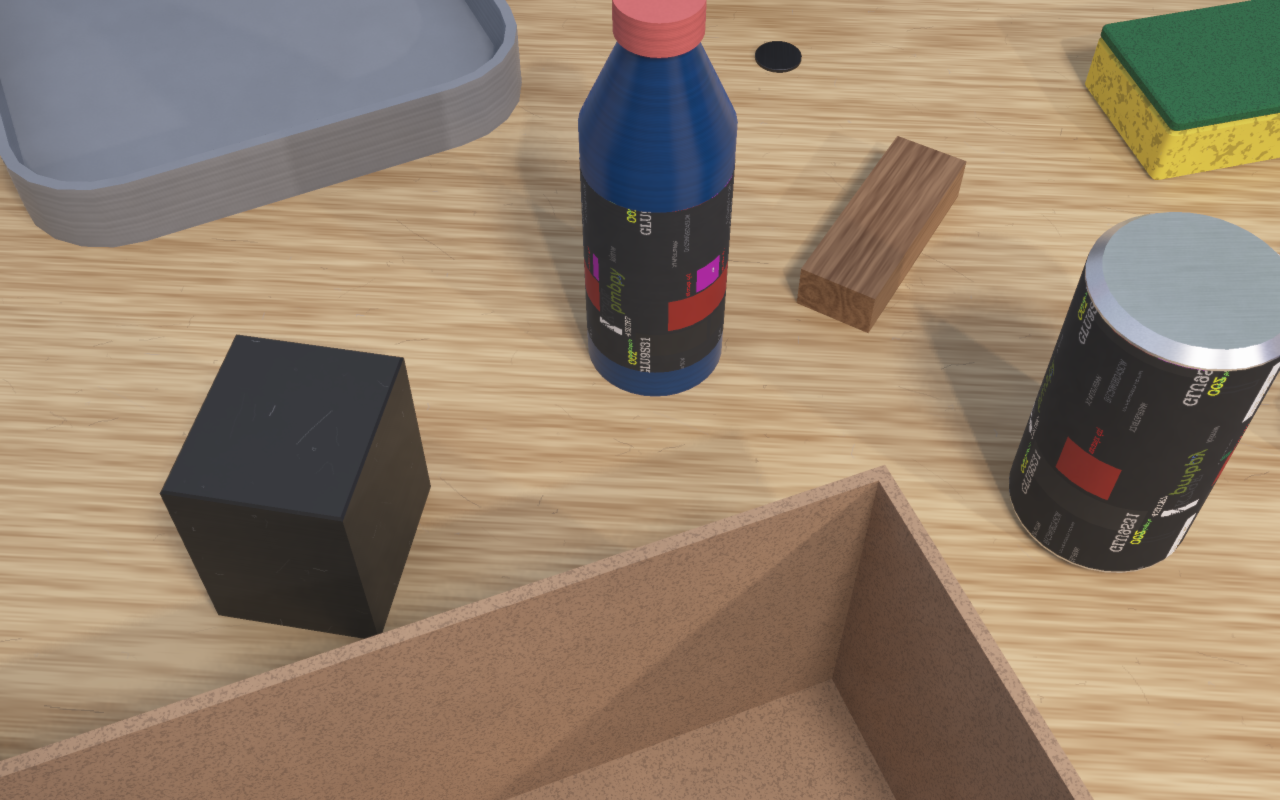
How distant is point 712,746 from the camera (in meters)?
0.45

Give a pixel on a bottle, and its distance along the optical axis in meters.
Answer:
(656, 201), 0.463 meters

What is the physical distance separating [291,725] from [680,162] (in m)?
0.22

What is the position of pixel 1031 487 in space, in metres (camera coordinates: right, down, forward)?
(0.140, 0.031, 0.488)

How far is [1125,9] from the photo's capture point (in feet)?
2.31

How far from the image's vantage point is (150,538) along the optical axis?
0.50 meters

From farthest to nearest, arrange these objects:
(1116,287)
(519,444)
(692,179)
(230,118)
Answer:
(230,118), (519,444), (692,179), (1116,287)

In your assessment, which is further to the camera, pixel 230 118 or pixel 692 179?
pixel 230 118

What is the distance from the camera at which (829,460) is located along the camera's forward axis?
52.6cm

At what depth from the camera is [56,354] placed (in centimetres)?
56.0

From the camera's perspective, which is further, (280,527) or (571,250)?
(571,250)

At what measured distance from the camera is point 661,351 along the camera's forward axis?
524mm

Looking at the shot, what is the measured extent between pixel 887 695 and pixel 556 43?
399 millimetres

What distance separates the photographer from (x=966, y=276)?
0.59m

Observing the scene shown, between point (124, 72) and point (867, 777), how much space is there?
0.49 m

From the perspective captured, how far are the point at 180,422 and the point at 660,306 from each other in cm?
19.6

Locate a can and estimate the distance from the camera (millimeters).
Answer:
(1148, 389), 415 millimeters

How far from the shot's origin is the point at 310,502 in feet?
1.38

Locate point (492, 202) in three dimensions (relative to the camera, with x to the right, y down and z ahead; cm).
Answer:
(-6.6, -8.9, 61.5)
